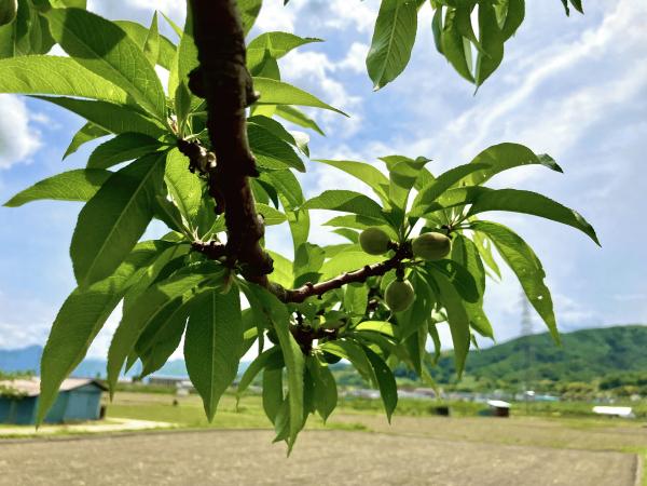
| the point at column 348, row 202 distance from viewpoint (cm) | 56.4 |
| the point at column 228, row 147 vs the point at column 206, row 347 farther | point at column 206, row 347 |
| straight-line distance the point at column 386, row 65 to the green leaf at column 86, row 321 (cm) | 25.7 |
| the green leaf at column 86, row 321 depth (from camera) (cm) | 47.6 |
